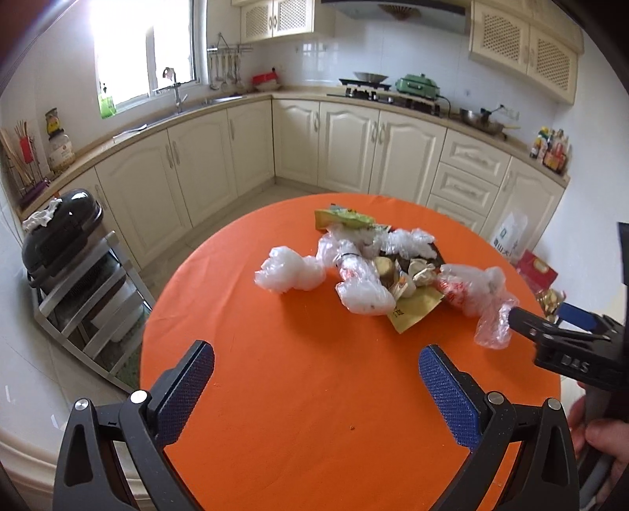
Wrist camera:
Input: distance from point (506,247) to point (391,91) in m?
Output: 1.22m
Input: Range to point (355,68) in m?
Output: 1.54m
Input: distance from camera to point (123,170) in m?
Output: 0.88m
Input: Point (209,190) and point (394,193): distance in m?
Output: 1.29m
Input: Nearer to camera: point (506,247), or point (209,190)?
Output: point (506,247)
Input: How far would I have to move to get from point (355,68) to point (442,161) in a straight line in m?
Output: 1.13m
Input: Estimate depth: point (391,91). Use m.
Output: 1.27m
